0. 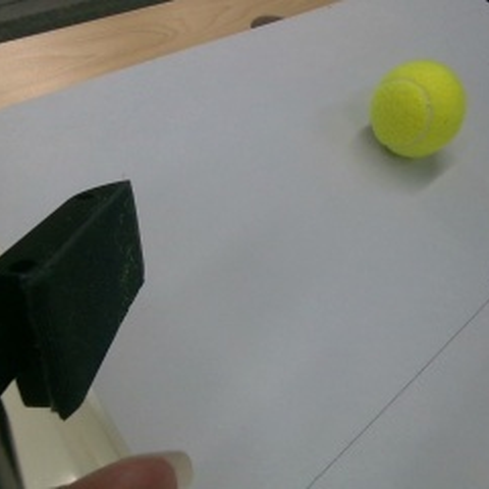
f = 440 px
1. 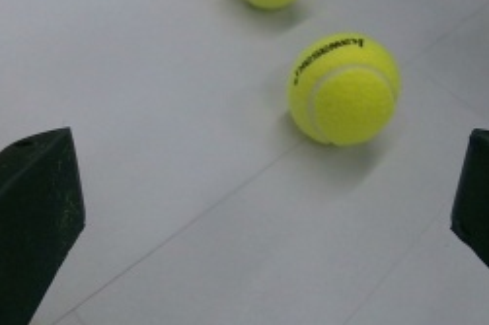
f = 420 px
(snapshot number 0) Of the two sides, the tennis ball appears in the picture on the right.
